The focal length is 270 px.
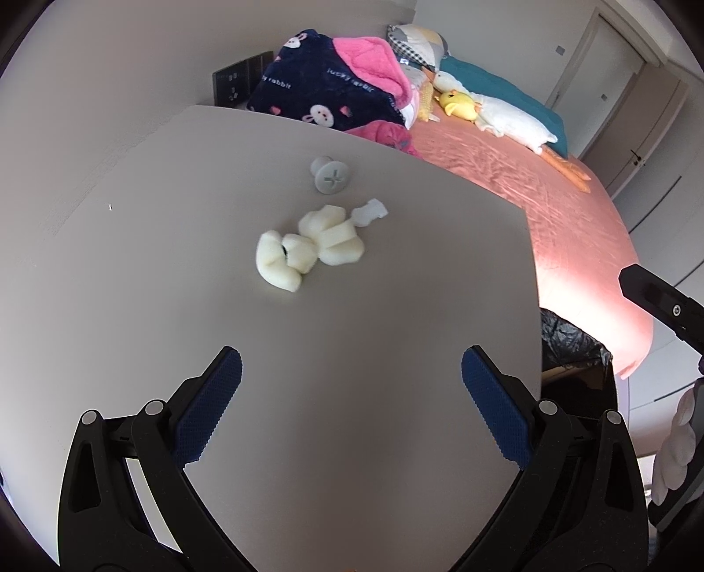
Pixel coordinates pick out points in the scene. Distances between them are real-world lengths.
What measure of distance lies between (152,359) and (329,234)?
0.148 meters

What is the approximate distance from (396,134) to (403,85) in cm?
12.0

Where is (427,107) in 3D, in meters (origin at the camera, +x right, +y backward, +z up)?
(0.321, -0.984, 0.756)

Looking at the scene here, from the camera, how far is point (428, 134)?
2.922ft

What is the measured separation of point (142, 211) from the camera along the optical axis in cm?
18.8

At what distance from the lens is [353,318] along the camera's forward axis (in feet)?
0.592

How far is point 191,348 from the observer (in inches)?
5.79

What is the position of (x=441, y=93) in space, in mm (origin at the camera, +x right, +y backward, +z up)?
(487, -1186, 1027)

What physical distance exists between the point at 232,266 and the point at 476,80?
1.763 metres

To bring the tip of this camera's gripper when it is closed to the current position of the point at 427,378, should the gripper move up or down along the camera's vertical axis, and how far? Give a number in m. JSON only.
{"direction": "down", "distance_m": 0.031}

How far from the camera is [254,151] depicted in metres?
0.250

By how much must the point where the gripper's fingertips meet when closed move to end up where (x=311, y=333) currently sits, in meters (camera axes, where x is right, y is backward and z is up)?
(-0.027, -0.039, 0.001)

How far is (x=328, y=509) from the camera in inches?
4.56

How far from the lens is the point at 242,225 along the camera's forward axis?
7.88 inches

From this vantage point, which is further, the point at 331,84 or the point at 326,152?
the point at 331,84

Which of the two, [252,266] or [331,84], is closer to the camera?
[252,266]

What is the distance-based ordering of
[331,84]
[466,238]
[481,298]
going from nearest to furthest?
[481,298] → [466,238] → [331,84]

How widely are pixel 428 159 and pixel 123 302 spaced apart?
33.98 inches

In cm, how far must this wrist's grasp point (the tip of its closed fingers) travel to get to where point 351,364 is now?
3.8

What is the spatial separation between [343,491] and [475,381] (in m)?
0.103

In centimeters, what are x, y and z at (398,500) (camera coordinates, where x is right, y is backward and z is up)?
(2.7, -12.5, -13.5)

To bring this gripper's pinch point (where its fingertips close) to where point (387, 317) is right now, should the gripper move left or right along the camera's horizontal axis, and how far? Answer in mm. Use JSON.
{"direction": "right", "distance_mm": 24}

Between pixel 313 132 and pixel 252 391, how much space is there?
279 mm

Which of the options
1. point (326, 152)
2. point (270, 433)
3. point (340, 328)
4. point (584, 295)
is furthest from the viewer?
point (584, 295)

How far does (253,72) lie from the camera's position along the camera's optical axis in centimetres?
36.4

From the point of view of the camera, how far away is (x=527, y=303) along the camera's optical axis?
0.221 meters

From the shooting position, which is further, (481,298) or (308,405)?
(481,298)
